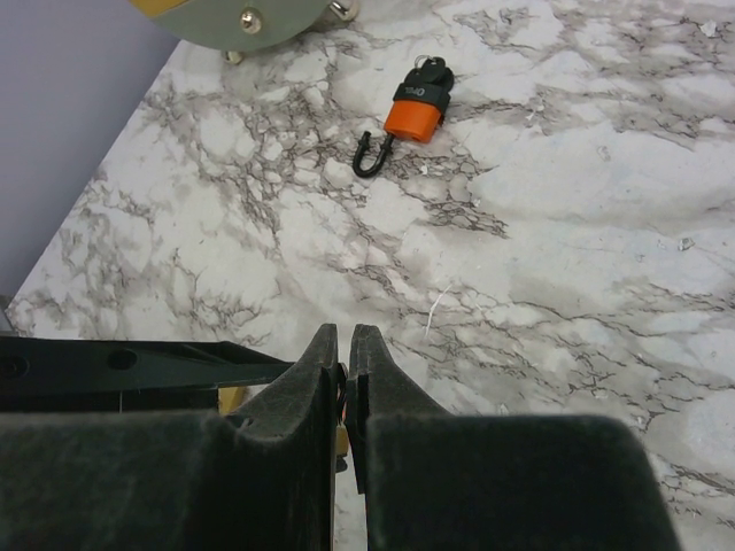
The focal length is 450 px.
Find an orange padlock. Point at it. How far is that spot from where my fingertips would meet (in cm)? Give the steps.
Where the fingertips would meet: at (348, 333), depth ≈ 14.9 cm
Orange padlock: at (422, 94), depth ≈ 35.3 cm
Ahead = object depth - fingertip depth = 35.3 - 14.9 = 20.4 cm
Right of the fingertips ≈ 4.8 cm
Down from the fingertips ≈ -16.2 cm
Total distance = sqrt(ahead^2 + right^2 + down^2) = sqrt(20.4^2 + 4.8^2 + (-16.2)^2) = 26.5 cm
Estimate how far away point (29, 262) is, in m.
0.638
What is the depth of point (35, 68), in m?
0.547
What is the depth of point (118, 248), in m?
0.527
